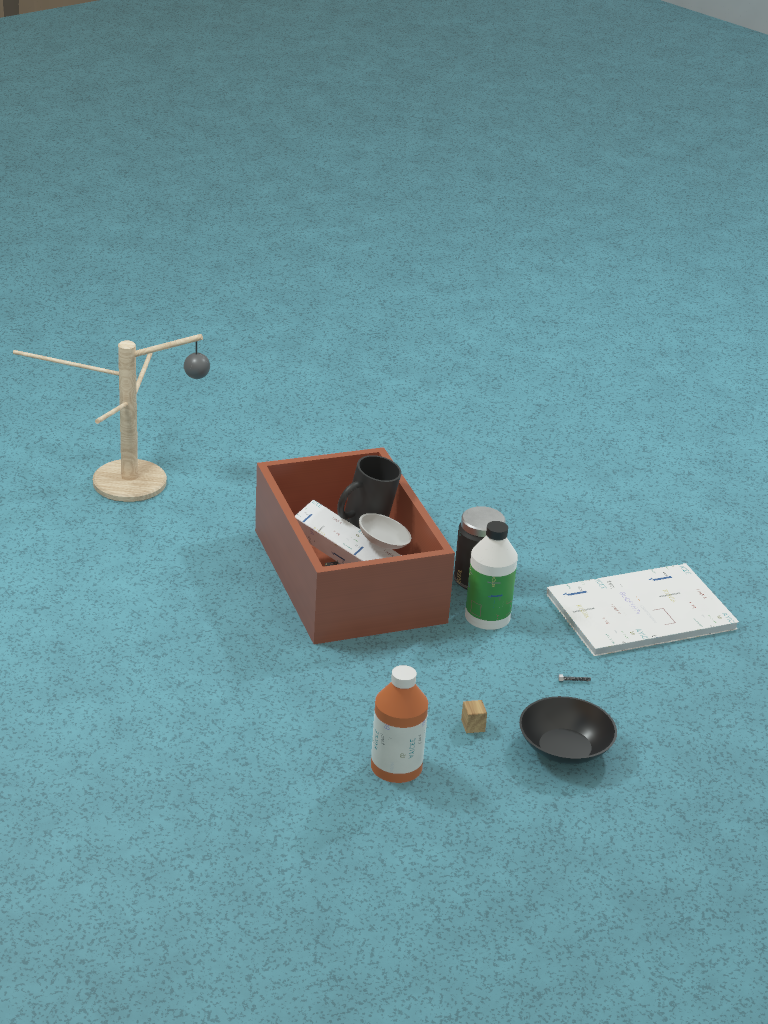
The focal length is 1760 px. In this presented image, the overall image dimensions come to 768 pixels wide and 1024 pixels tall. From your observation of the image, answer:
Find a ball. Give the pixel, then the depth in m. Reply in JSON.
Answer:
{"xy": [196, 366], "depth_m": 2.617}

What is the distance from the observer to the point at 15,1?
478.5 cm

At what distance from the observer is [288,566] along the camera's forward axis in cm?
250.8

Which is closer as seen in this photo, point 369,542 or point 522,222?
point 369,542

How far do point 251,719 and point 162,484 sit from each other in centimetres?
58.2

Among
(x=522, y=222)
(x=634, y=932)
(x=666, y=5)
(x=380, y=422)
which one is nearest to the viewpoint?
(x=634, y=932)

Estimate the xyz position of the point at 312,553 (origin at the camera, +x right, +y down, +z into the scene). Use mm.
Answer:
(-98, 57, 2408)

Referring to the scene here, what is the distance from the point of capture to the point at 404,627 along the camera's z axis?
8.105ft

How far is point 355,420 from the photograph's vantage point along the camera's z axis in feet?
9.778

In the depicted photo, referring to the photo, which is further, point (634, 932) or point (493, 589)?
point (493, 589)

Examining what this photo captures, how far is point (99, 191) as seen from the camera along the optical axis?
377.2 centimetres

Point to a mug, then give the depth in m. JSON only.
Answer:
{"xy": [370, 489], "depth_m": 2.511}

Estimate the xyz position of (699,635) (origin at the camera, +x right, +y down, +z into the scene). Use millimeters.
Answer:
(450, 176, 2503)

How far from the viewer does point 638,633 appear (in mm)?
2477

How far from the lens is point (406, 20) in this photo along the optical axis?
497.6cm

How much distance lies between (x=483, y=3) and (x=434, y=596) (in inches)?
124.48

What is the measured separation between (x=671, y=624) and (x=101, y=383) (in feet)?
3.658

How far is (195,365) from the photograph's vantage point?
261.7cm

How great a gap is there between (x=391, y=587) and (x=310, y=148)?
1904 millimetres
